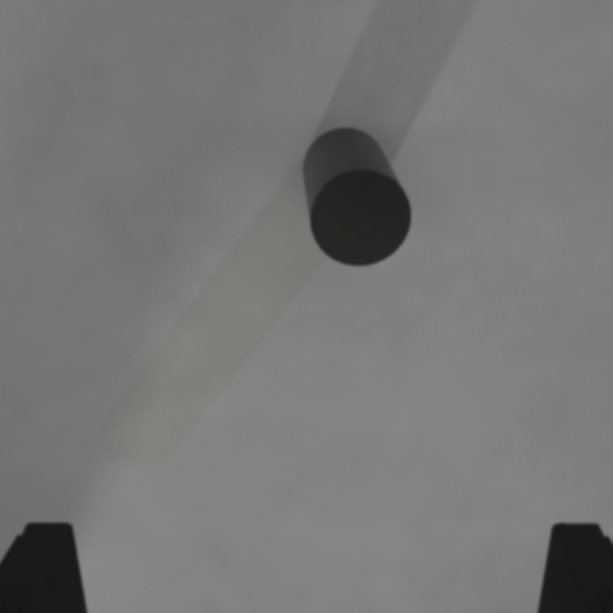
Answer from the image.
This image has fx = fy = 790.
[request] Sideways and up-down adjustment to point the claw at the cylinder? Roughly is fine. Reply in plain English.
[reply] Adjust 0in right and 1in up.
[request] how far do the fingers have to go forward to get to the cylinder
Roughly is fine. Reply in plain English.
[reply] 4in more.
[request] left or right for pixel (406,247)
Reply in plain English.
[reply] The answer is right.
[request] how far is the hand from pixel (402,312) at the finger tips
Roughly is fine. Reply in plain English.
[reply] Estimated at 6in.
[request] What is the forward (approach-axis) distance from the jaw tips to pixel (406,247)? Roughly is fine. Reply in plain English.
[reply] Roughly 6in.
